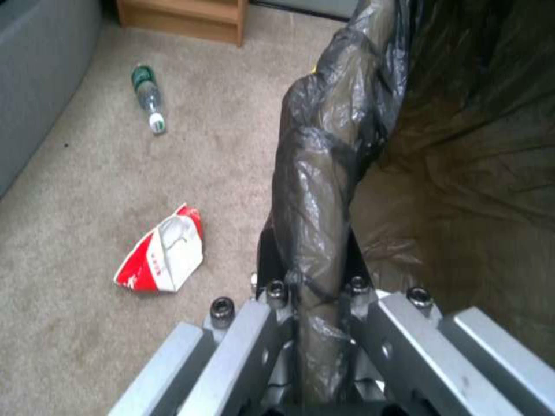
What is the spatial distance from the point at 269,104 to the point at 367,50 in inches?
29.80

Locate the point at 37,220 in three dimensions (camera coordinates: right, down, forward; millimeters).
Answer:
(-452, 15, 539)

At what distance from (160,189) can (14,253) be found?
0.26 meters

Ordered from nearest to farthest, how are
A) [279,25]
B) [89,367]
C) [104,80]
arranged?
[89,367] < [104,80] < [279,25]

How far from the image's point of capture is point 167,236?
0.51 metres

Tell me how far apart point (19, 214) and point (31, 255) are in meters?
0.09

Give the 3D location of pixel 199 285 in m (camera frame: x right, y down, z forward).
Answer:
(-0.142, 0.105, 0.533)

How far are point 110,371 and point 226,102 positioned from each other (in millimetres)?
591

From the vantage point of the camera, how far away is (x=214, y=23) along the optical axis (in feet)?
3.28

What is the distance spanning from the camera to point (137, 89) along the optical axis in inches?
29.42

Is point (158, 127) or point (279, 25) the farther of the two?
point (279, 25)

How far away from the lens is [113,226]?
0.56 meters

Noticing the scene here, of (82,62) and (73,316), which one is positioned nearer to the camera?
(73,316)

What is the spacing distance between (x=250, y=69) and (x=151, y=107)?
0.35m

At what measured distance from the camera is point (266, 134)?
0.78 meters

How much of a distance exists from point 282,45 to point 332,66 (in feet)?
3.40

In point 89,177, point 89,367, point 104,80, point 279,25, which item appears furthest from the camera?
point 279,25

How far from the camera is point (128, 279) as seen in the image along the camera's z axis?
1.598ft

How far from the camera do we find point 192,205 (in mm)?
621

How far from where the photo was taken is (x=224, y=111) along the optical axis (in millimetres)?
811

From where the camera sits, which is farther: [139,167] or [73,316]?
[139,167]

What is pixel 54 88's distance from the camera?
61.9 centimetres

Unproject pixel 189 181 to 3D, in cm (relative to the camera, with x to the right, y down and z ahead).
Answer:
(-19.5, -4.9, 65.0)
